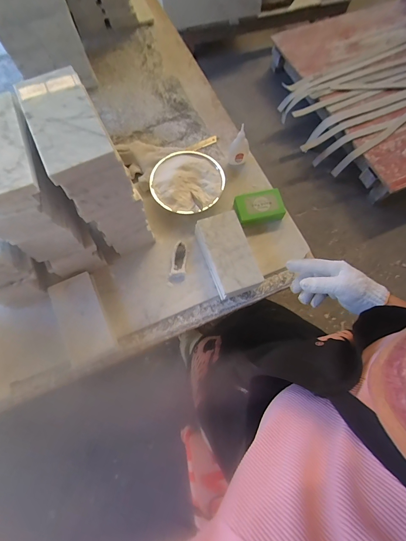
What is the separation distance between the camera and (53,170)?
31.5 cm

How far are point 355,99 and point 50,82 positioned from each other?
170.7cm

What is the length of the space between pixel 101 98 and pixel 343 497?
85.7cm

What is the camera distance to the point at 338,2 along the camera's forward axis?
181.7cm

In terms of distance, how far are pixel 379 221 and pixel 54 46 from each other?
151.5 centimetres

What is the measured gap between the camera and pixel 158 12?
87.4cm

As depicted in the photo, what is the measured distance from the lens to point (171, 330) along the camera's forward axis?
1.800 ft

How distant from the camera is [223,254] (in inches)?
20.66

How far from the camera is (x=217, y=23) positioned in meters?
1.968

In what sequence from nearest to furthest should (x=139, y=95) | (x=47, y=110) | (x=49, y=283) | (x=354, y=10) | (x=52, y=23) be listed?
(x=47, y=110), (x=49, y=283), (x=52, y=23), (x=139, y=95), (x=354, y=10)

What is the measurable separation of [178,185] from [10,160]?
0.310 m

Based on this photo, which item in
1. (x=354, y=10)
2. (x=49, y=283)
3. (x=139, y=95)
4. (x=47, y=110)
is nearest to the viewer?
(x=47, y=110)

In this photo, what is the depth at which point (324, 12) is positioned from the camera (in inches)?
80.91

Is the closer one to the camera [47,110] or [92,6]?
[47,110]

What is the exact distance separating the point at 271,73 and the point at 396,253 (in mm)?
1408

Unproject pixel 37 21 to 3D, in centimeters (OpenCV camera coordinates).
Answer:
(-32.3, -48.7, 56.3)

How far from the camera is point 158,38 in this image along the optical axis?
2.696 feet

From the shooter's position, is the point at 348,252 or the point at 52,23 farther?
the point at 348,252

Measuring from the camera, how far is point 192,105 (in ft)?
2.426

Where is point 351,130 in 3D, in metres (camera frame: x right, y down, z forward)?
(0.757, -0.715, 1.470)

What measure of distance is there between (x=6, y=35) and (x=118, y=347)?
2.132ft

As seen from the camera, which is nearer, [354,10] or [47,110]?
[47,110]

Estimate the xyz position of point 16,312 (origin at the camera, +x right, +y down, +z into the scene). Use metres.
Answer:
(-0.329, 0.075, 0.510)
